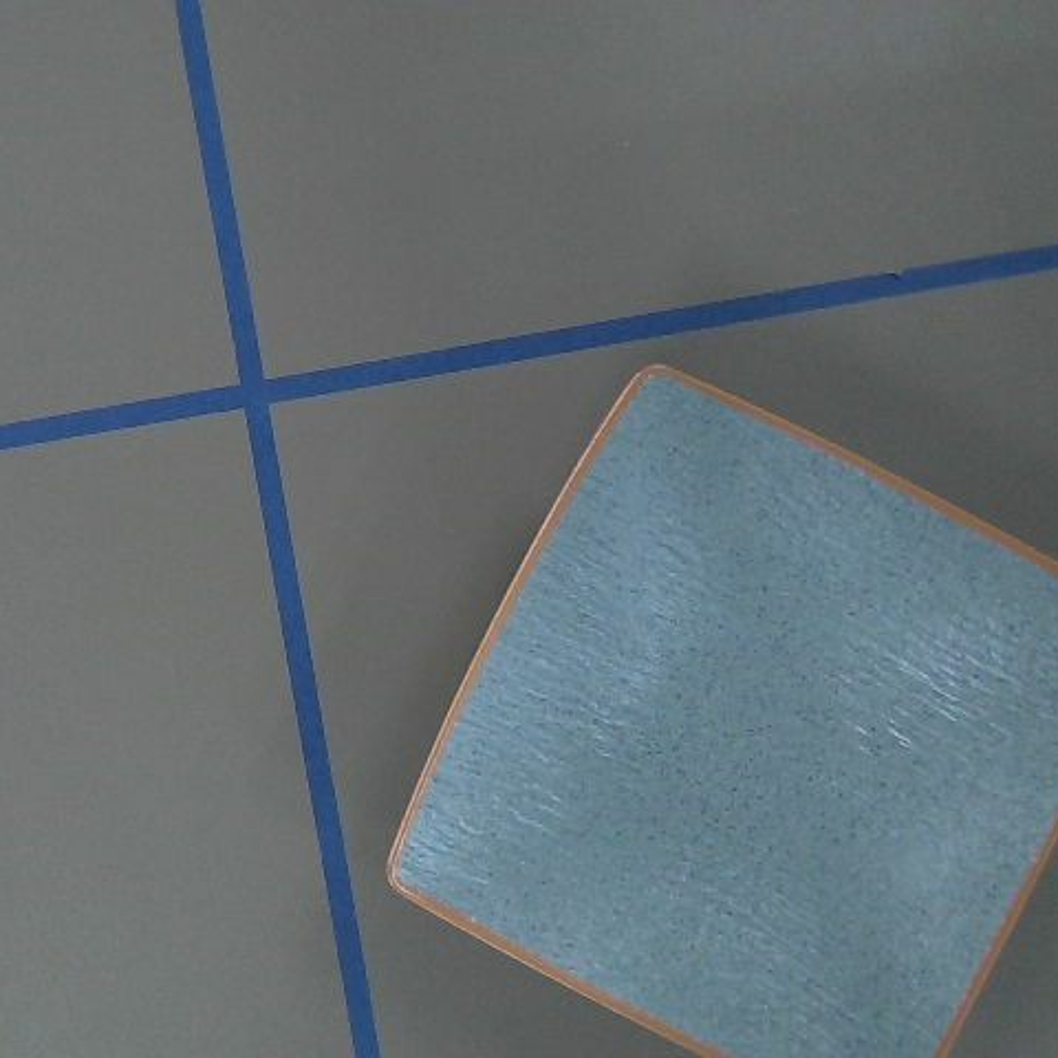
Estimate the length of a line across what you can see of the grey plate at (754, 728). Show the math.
Actual size ≈ 21.4 cm
Opposite edges: (631, 1020), (901, 479)
Size in pixels = √((901 − 631)² + (1020 − 479)²) = 605 px
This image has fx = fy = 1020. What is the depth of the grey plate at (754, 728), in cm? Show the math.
Distance = focal length × actual size ÷ size in pixels = 1020 × 21.4 ÷ 605 = 36.1 cm
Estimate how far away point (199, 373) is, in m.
0.424
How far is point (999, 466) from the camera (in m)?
0.425
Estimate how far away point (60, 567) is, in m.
0.423
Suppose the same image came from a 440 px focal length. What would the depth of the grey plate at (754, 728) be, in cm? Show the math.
Distance = focal length × actual size ÷ size in pixels = 440 × 21.4 ÷ 605 = 15.6 cm
